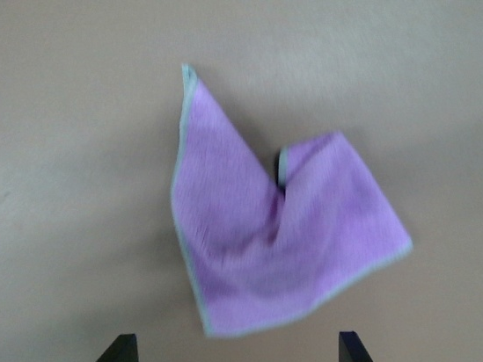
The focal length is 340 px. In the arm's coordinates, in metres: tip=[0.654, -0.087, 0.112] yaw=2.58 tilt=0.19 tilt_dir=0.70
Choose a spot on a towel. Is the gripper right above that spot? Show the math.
Towel: at (272, 248)
Going straight down, the gripper lands at: (255, 243)
Gap right in the image ~ 0.013 m
Gap up in the image ~ -0.004 m
Image right, in the arm's axes = (cos(yaw), sin(yaw)) = (cos(2.58), sin(2.58)) = (-0.846, 0.533)
Image up, in the arm's axes = (-sin(yaw), cos(yaw)) = (-0.533, -0.846)
Move = gap right * image right + gap up * image up = 0.013 * (-0.846, 0.533) + (-0.004) * (-0.533, -0.846) = (-0.009, 0.010) m
New position = tip + move = (0.654, -0.087) + (-0.009, 0.010) = (0.645, -0.077) m
Distance to move = sqrt((-0.009)**2 + 0.010**2) = 0.013 m
Lined up (within 0.02 m)? 0.013 < 0.02, so yes
